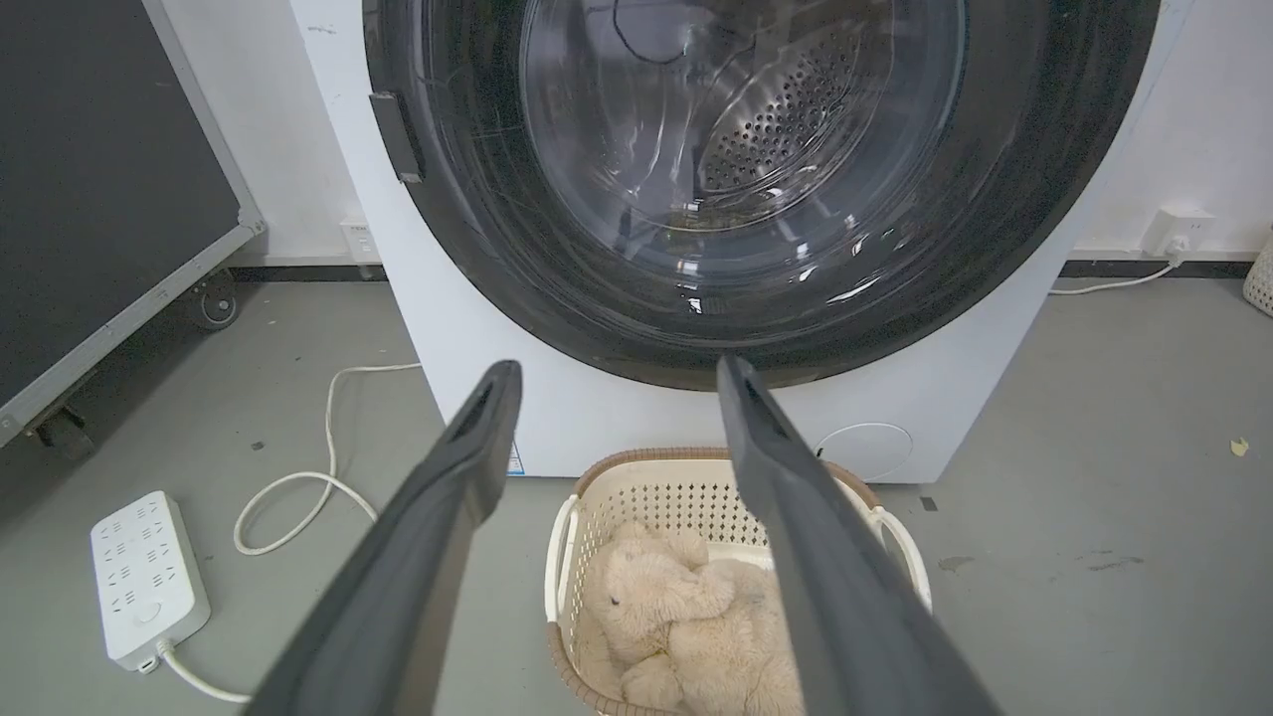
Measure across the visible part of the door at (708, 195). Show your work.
Actual size ≈ 47.0 cm
Edge pixels: (411, 195), (1078, 195)
Size in pixels = 1078 - 411 = 667 px
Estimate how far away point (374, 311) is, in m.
1.02
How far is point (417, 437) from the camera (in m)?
0.74
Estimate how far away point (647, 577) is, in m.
0.43
